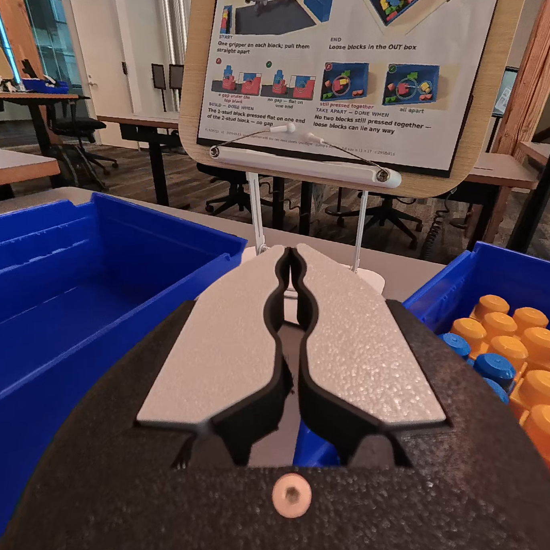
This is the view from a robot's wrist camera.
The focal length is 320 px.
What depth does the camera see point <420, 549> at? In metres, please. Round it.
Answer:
0.04 m.
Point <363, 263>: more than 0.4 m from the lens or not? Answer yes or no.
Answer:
Yes.
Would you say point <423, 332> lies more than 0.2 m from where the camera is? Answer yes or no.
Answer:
No.
